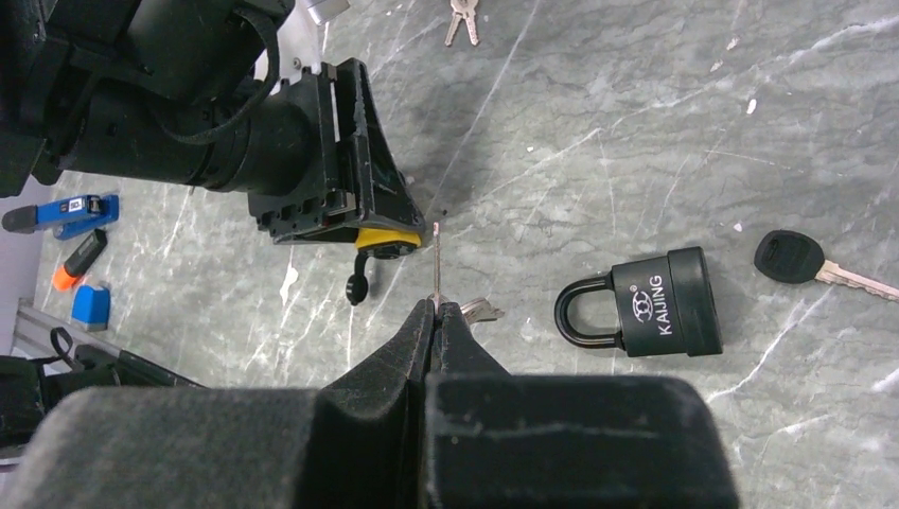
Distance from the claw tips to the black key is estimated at 19.9 cm.
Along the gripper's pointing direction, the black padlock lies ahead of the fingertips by 6.3 cm.
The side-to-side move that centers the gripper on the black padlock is 11.4 cm to the right.
